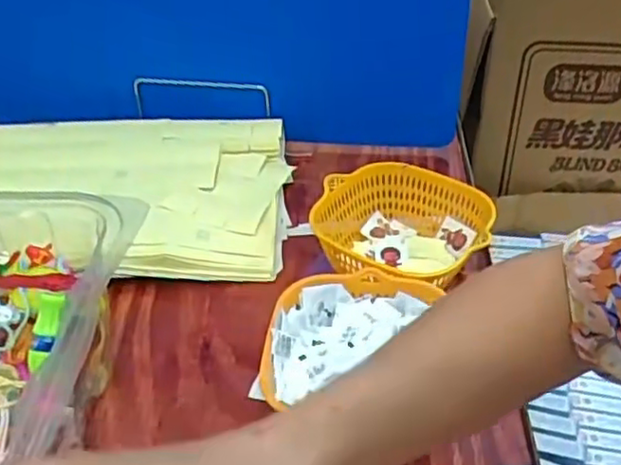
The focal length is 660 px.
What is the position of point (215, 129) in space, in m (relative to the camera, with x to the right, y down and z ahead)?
(-0.099, -0.111, 0.726)

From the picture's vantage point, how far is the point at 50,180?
69.0 cm

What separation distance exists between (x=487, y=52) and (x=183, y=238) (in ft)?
1.43

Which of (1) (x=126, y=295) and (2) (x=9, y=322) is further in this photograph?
(1) (x=126, y=295)

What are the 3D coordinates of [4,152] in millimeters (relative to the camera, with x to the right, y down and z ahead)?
(-306, -82, 720)

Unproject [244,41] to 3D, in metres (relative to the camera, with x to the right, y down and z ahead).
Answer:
(-0.062, -0.186, 0.651)

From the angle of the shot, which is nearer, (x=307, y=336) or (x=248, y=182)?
(x=307, y=336)

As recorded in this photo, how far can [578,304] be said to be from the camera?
324 millimetres

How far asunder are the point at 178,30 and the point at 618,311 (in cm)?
49.3

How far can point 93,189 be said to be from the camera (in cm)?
67.3

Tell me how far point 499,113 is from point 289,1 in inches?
16.29

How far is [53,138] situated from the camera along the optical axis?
724 mm

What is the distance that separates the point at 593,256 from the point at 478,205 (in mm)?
276

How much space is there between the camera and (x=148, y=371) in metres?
0.54

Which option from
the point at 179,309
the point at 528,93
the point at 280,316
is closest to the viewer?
the point at 280,316

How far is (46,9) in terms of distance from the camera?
2.204ft

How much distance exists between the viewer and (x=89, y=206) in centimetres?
48.9

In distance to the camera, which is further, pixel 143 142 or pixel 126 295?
pixel 143 142

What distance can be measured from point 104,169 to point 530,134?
52.2 centimetres

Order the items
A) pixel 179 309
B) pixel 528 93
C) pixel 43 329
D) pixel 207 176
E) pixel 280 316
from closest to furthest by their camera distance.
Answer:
pixel 43 329 → pixel 280 316 → pixel 179 309 → pixel 207 176 → pixel 528 93

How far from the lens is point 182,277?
604mm

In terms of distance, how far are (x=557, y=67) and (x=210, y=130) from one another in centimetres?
42.8

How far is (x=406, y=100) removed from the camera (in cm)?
84.6
